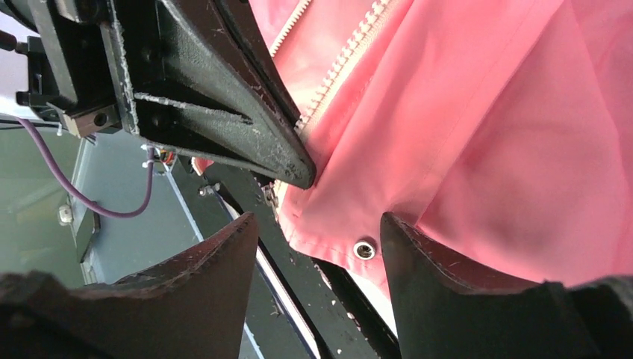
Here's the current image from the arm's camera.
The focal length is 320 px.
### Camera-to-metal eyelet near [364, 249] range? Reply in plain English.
Depth: 0.150 m.

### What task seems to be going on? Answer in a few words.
Handling a pink garment

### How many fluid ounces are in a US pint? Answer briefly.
16 fluid ounces

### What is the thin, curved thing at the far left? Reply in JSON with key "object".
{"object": "purple cable"}

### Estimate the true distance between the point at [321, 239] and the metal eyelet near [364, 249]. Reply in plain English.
Just about 0.021 m.

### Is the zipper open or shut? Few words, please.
Open, sides apart

